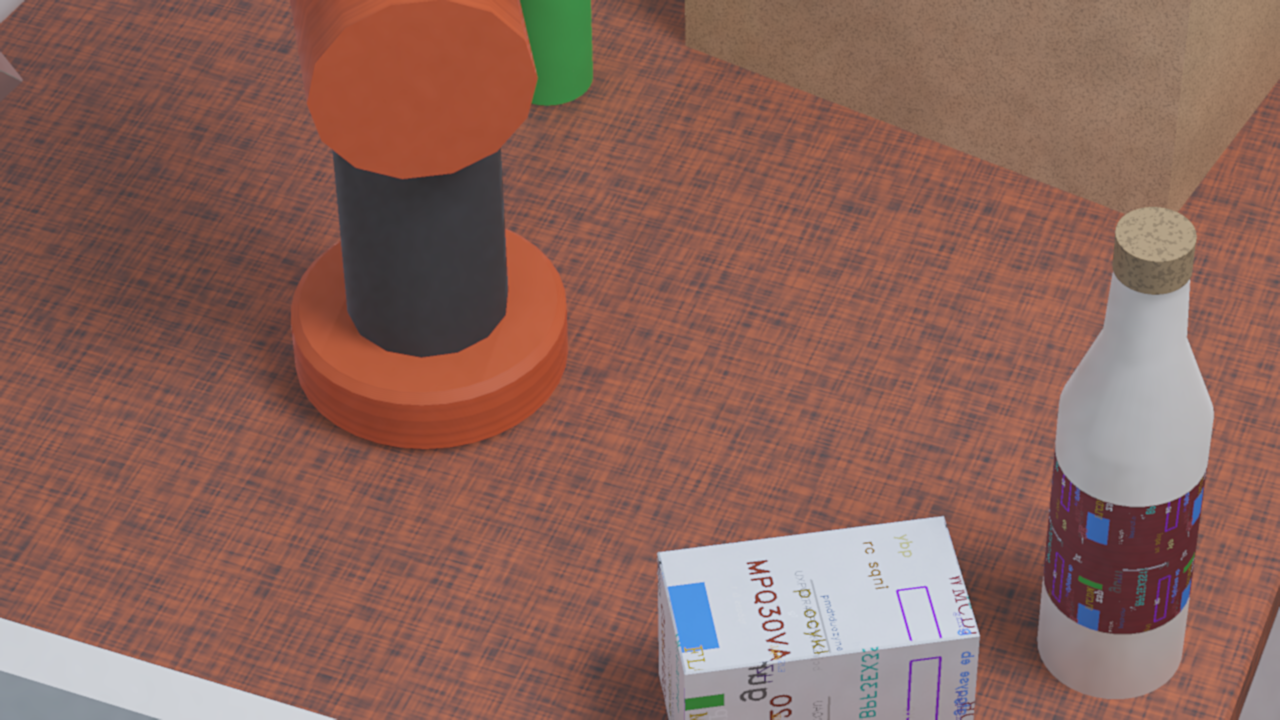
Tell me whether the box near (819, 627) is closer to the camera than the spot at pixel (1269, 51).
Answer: Yes
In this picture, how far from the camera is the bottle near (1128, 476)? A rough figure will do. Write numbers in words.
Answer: One hundred forty-five centimetres
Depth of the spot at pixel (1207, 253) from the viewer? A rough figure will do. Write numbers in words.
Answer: One hundred seventy-three centimetres
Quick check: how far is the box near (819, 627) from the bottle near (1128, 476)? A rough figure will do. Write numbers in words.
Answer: Thirteen centimetres
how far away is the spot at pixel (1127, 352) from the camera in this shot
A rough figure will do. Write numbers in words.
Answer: One hundred forty-two centimetres
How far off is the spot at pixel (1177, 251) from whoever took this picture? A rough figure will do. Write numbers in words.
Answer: One hundred thirty-nine centimetres
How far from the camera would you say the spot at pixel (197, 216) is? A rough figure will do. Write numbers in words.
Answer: One hundred seventy-six centimetres
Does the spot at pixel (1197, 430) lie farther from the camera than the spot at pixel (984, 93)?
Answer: No
